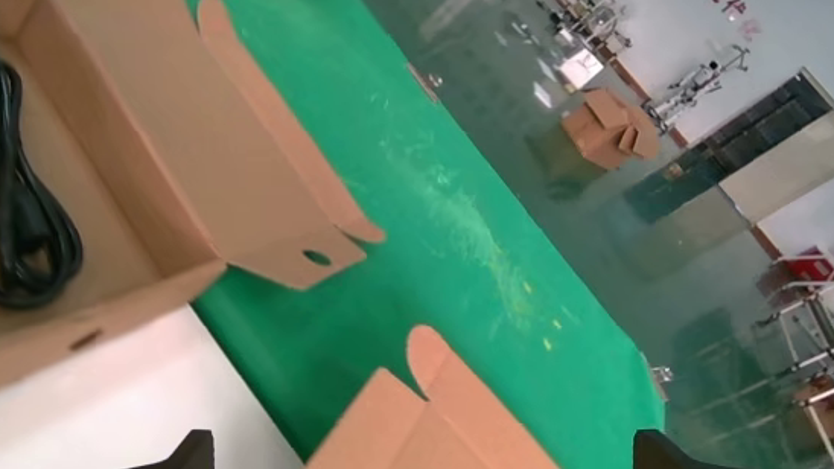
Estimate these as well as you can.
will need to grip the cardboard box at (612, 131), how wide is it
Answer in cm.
Approximately 49 cm.

